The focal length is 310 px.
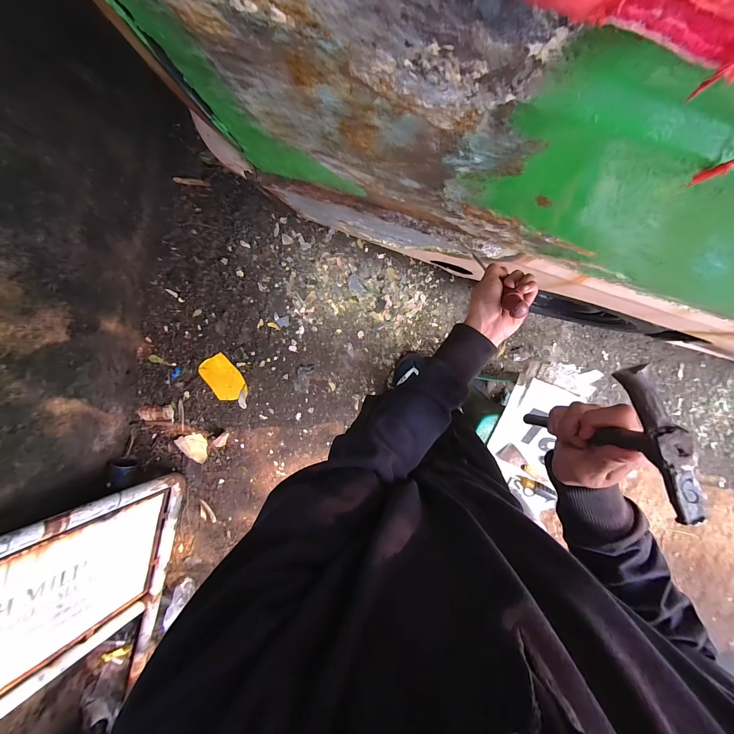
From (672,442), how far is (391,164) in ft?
1.057

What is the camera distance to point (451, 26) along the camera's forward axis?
0.540 ft

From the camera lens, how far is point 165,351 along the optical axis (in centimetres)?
130.3

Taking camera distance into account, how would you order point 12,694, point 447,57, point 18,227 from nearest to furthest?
point 447,57 < point 18,227 < point 12,694

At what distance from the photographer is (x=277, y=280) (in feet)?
4.160

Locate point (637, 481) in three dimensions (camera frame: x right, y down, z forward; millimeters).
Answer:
(1142, 482, 1301)

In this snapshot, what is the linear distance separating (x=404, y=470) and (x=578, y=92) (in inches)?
13.73

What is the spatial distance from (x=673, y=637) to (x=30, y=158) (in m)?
1.530

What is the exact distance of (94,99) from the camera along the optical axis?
0.950 m

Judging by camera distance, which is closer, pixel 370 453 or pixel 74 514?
pixel 370 453

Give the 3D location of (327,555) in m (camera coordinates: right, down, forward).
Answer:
(-0.028, 0.135, 0.222)

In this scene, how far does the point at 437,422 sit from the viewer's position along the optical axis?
392 millimetres

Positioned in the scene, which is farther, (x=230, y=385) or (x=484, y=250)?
(x=230, y=385)

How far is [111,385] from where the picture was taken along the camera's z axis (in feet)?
4.034

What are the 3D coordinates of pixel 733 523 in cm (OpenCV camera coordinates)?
(153.0, 65.2, 128.8)

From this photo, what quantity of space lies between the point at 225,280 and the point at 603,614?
4.591ft

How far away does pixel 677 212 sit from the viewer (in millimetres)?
245

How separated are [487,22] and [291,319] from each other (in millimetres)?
1191

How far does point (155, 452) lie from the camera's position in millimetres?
1367

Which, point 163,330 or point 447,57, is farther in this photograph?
point 163,330

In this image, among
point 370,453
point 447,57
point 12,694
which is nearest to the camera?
point 447,57

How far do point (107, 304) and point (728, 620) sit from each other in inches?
111.28

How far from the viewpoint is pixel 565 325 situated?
1.247 m
